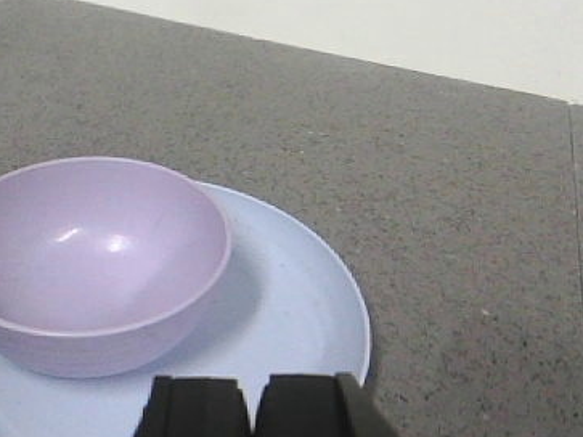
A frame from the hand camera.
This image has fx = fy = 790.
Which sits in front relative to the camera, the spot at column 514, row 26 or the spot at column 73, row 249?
The spot at column 73, row 249
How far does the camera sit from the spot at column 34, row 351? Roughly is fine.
Roughly 31cm
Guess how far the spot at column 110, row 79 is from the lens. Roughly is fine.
Roughly 61cm
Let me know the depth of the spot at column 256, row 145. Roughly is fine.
Roughly 56cm
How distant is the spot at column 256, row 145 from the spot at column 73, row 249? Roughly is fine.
Roughly 18cm
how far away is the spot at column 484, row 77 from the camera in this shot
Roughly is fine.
Roughly 67cm
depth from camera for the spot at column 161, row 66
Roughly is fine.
Roughly 64cm
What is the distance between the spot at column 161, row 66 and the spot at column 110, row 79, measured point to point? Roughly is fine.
Roughly 5cm
